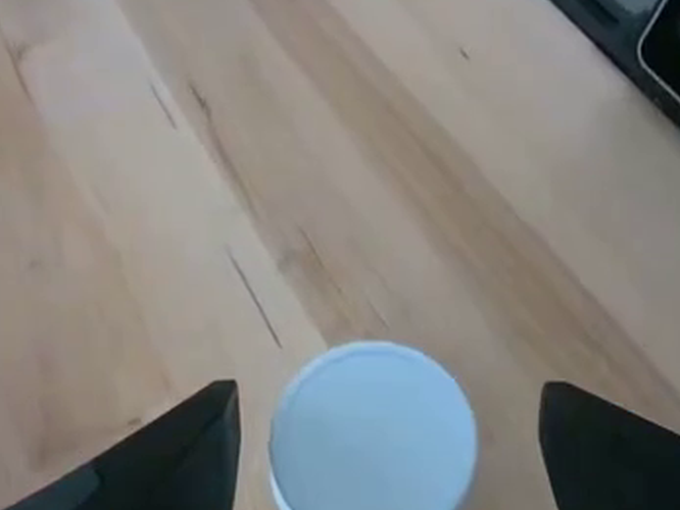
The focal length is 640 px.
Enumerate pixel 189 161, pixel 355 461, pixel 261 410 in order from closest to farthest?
pixel 355 461, pixel 261 410, pixel 189 161

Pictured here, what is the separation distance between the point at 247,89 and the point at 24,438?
137 millimetres

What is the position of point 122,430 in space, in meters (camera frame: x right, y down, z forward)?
(-0.062, 0.050, 0.177)

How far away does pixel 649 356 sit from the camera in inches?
7.17

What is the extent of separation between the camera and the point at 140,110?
0.751 ft

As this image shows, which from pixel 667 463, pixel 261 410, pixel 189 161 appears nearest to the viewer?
pixel 667 463

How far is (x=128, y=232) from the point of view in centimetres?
20.6

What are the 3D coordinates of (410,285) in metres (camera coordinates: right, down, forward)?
(0.021, 0.009, 0.195)

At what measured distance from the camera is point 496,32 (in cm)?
24.1

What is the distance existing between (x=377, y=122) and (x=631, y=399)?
0.120 metres

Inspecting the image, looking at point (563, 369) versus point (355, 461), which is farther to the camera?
point (563, 369)

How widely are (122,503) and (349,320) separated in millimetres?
130

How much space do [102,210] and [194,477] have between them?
151 millimetres

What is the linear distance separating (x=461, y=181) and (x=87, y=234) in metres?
0.124

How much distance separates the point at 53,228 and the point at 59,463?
0.077 meters

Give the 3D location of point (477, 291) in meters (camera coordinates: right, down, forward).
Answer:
(0.042, 0.011, 0.193)

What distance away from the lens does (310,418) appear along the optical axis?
10.7 centimetres

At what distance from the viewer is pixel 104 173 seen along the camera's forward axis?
217mm

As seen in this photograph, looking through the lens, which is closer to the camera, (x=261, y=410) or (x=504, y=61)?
(x=261, y=410)

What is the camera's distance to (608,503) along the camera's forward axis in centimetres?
8.3

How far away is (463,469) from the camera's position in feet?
0.335

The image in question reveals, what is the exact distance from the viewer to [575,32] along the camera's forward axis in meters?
0.239

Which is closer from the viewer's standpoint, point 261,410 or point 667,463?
point 667,463
